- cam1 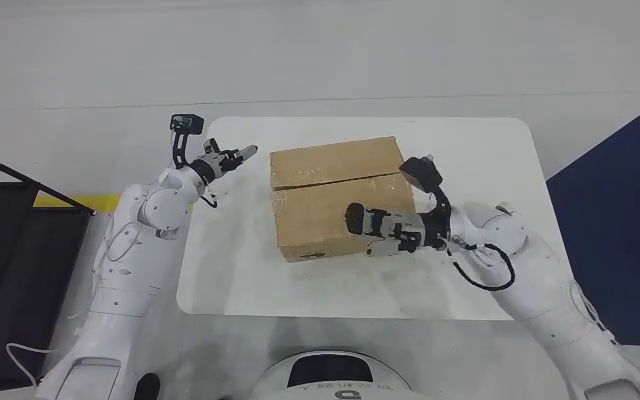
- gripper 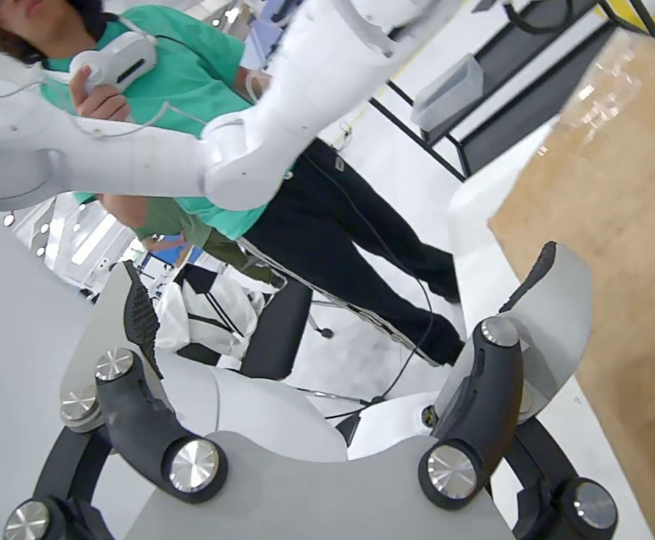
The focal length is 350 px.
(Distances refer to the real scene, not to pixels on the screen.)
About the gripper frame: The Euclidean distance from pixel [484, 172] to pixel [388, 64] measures 23.8 cm.
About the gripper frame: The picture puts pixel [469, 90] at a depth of 109.5 cm.
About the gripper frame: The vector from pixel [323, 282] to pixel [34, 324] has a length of 63.8 cm.
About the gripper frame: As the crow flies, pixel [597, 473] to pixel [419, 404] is 57.6 cm.
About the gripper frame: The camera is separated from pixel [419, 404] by 80.0 cm.
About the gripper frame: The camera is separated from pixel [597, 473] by 24.4 cm.
